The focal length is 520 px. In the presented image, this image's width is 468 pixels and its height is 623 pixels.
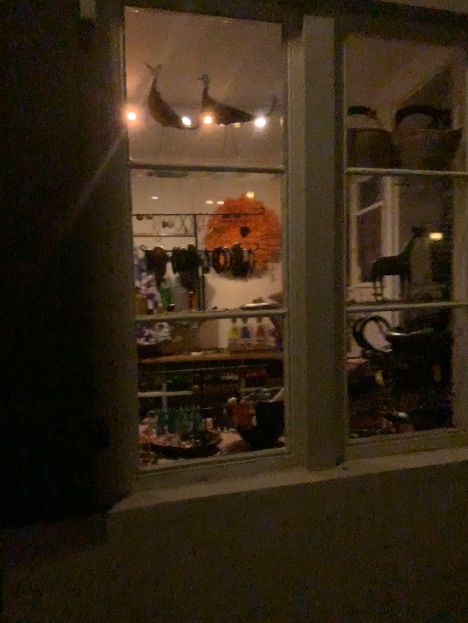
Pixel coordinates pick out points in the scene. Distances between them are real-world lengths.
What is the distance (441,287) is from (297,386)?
0.84 meters

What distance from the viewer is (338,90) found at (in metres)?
1.75

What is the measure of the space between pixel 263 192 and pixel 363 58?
6.77 feet

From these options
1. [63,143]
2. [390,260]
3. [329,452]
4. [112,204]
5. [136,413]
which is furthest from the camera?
[390,260]

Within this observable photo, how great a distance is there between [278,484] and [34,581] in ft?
2.47

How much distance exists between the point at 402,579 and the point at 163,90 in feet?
8.74

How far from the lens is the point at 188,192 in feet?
15.2

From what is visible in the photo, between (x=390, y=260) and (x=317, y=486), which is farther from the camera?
(x=390, y=260)

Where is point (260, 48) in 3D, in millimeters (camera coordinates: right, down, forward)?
(135, -1242, 2537)

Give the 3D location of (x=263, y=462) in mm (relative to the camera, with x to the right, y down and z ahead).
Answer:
(100, 521, 1729)

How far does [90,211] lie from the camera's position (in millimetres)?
1455

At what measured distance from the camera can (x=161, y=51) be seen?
2.52 meters

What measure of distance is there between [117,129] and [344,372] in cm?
109

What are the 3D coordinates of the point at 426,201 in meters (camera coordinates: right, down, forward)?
(1.06, -0.56, 2.87)

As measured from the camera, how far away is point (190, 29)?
2342 millimetres

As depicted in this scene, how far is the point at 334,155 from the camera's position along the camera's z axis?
1.73 m

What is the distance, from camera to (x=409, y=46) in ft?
8.72

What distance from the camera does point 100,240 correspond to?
1.48 m

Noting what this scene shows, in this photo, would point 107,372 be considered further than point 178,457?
No

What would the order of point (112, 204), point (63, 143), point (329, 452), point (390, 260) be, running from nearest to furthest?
point (63, 143), point (112, 204), point (329, 452), point (390, 260)

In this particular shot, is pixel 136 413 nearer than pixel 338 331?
Yes

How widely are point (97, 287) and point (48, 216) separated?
0.23m

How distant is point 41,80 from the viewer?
1.35 meters
